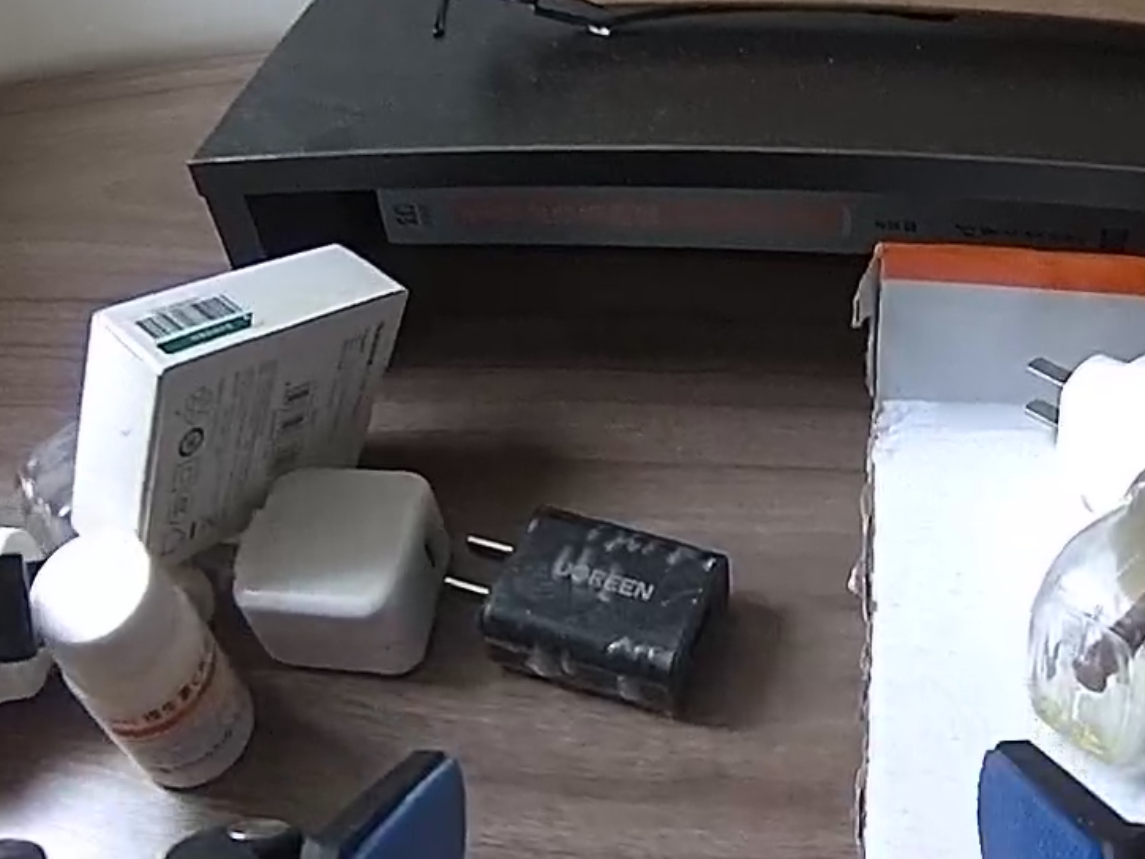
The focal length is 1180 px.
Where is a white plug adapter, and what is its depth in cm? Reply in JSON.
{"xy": [345, 551], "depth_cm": 24.6}
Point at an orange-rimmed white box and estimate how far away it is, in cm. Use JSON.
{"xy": [967, 501], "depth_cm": 27.7}
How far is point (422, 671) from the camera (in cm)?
25.8
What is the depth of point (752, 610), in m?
0.264
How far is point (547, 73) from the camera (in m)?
0.281
